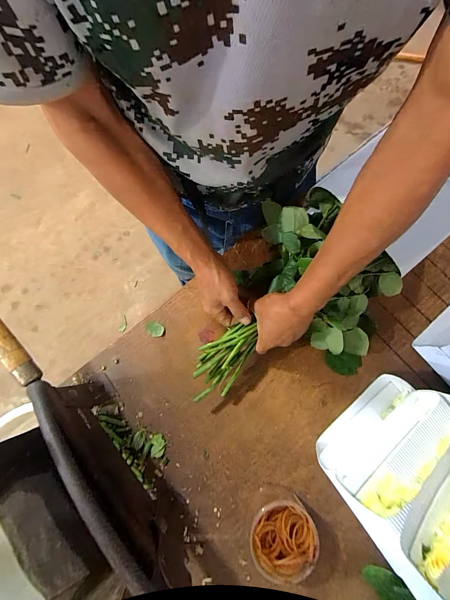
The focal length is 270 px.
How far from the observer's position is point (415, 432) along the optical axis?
39.2cm

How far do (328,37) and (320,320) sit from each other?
36.2cm

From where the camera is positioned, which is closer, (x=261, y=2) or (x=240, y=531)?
(x=261, y=2)

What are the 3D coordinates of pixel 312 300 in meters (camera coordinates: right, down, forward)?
(0.112, 0.001, 0.354)

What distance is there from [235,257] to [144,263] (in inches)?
32.15

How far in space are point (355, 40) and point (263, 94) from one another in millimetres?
69

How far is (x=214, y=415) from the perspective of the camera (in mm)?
488

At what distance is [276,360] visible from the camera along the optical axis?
51.6 cm

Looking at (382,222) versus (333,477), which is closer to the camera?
(382,222)

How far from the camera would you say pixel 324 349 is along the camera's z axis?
1.612 ft

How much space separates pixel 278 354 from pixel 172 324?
0.210 metres

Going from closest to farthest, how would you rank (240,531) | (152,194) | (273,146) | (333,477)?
(273,146) → (152,194) → (333,477) → (240,531)

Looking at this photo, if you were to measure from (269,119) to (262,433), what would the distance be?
463 millimetres

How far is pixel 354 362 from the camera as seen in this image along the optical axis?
0.507 meters

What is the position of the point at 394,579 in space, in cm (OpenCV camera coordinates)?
(25.8, 42.4, 41.6)

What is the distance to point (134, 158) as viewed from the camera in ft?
1.104

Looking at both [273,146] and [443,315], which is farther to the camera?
[443,315]

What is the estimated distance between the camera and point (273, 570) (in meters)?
0.384

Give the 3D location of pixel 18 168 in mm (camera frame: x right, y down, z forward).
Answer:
(-992, -631, 1319)

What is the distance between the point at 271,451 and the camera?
475mm

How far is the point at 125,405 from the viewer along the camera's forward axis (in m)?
0.486

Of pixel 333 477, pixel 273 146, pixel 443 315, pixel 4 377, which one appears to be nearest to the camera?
pixel 273 146

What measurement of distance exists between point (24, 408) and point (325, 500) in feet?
2.823
